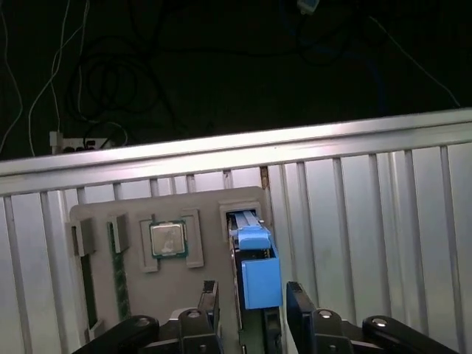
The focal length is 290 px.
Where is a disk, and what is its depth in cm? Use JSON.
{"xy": [254, 266], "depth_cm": 15.7}
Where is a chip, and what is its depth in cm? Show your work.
Pixel: (168, 239)
Edges: (151, 240), (186, 237)
Apparent size = sqrt((186 - 151)^2 + (240 - 237)^2) = 35 px
Real size ≈ 3.6 cm
Depth = focal length * real size / apparent size = 290 * 3.6 / 35 = 29.8 cm
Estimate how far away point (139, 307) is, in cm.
30.8
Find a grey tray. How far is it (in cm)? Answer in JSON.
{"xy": [104, 214], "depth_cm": 30.4}
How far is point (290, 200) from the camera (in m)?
0.317
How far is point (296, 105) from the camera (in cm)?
114.3
